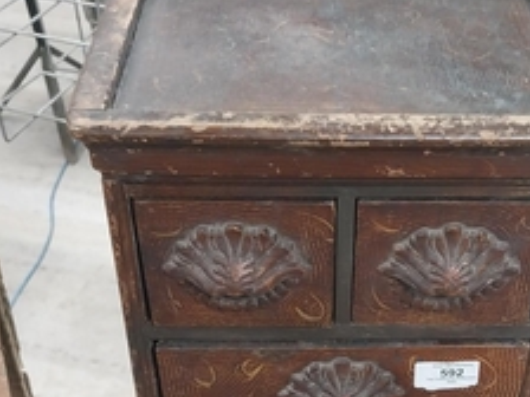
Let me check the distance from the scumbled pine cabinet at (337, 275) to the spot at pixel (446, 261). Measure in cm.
7.1 cm
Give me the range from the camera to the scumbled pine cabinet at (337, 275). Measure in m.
0.829 m
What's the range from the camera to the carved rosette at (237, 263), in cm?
81.3 cm
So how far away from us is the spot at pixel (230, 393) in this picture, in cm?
88.7 cm
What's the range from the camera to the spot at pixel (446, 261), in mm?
818 mm
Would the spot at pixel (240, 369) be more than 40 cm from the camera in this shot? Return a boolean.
True
